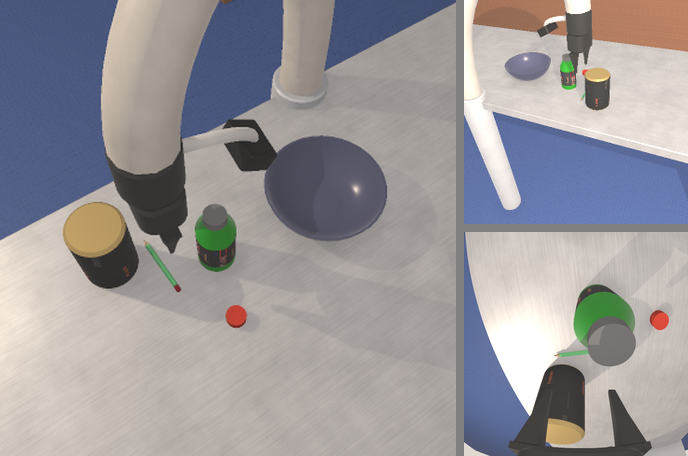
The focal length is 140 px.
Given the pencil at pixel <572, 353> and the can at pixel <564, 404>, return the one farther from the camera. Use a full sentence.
Of the pencil at pixel <572, 353> and the can at pixel <564, 404>, the camera is farther from the pencil.
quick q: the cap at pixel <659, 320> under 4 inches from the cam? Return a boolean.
false
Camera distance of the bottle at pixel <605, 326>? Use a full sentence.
The camera's distance to the bottle at pixel <605, 326> comes out to 3 inches.
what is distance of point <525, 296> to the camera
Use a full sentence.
Point <525, 296> sits 7 inches from the camera.
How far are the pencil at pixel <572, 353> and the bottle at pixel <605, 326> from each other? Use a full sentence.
The distance separating the pencil at pixel <572, 353> and the bottle at pixel <605, 326> is roughly 6 inches.
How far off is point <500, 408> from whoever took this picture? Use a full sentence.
The estimated depth of point <500, 408> from the camera is 55 inches.
